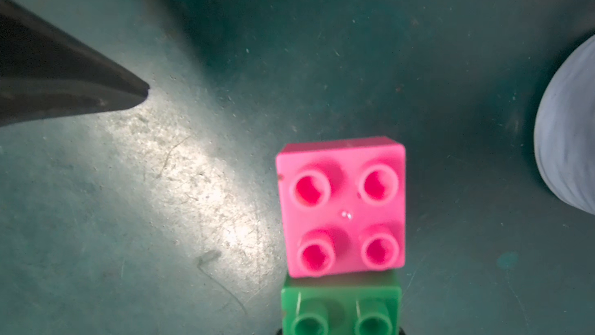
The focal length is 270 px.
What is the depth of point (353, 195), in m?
0.066
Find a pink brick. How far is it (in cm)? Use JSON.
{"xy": [341, 181], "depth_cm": 6.6}
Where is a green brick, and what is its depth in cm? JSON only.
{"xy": [341, 311], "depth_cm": 6.9}
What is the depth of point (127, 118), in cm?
15.9
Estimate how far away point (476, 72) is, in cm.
16.0
